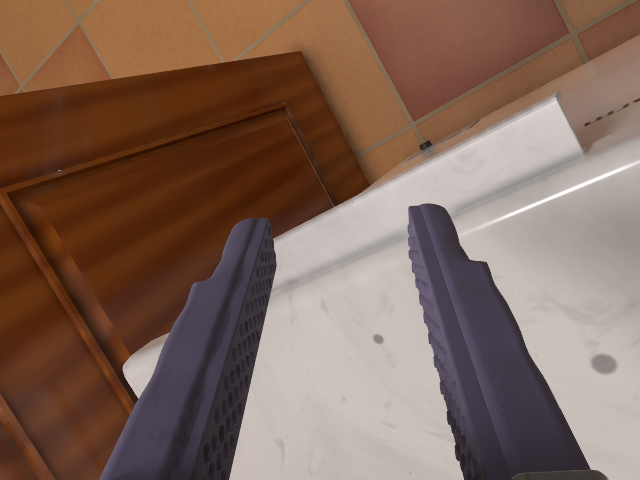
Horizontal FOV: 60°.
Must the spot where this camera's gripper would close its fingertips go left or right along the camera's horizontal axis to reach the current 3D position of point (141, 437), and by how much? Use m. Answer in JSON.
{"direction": "left", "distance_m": 0.035}

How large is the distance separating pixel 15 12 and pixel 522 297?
68.38 inches

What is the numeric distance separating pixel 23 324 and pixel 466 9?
3.025 ft

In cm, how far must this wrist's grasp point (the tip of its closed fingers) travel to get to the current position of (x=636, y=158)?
17.5

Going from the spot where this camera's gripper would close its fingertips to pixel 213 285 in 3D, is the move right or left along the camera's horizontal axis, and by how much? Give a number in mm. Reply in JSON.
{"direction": "left", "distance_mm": 31}

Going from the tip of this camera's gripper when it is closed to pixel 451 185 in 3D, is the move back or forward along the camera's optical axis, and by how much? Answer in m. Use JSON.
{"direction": "forward", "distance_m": 0.156}

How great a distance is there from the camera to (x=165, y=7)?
4.408ft

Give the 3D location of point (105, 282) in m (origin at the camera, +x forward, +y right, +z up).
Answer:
(0.636, -0.247, -0.049)

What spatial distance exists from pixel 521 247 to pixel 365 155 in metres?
0.97

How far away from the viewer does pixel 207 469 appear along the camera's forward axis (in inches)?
3.45

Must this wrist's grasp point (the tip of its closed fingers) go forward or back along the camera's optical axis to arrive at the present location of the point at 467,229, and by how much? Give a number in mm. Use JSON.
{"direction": "forward", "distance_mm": 143}

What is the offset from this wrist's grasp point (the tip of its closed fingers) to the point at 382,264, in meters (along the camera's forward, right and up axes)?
(0.176, 0.033, -0.016)

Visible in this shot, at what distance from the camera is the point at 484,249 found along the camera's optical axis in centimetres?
30.9

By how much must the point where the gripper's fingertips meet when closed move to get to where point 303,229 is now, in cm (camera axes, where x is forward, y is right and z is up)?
(21.4, -1.8, 0.6)

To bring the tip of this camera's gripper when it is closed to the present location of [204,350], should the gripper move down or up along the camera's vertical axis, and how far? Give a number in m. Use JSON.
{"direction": "down", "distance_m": 0.022}

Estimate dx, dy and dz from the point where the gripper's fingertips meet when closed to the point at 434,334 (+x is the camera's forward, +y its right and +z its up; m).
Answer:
(-0.053, 0.018, -0.021)

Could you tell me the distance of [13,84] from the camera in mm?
1681

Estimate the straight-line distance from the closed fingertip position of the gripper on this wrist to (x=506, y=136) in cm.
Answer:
17.2

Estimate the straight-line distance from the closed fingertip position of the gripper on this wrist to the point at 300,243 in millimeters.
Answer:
220

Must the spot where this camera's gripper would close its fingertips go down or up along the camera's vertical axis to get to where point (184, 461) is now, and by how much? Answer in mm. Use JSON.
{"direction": "down", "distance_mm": 34}
